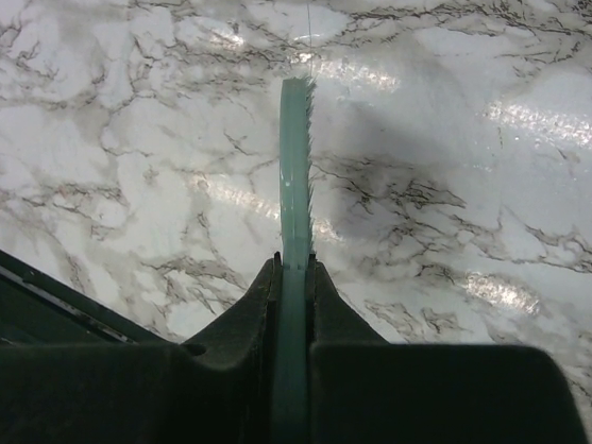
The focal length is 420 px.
**the depth at the point at column 526, row 307?**
Maybe 26.8 cm.

**what depth is the point at column 322, row 215 at**
About 30.9 cm from the camera.

**Can you estimate how far the point at column 166, row 152 is from the point at column 322, row 215?**
The distance is about 14.4 cm.

**camera to the point at column 166, row 152 distance pls**
I'd say 35.0 cm.

**Where along the depth axis is the point at column 13, row 39, counting from the camera?**
Around 38.9 cm.

**how far between the point at column 526, row 307 and the point at column 416, row 103**
Around 15.3 cm.

**What is the depth value of the point at column 9, row 169?**
That's 42.3 cm.

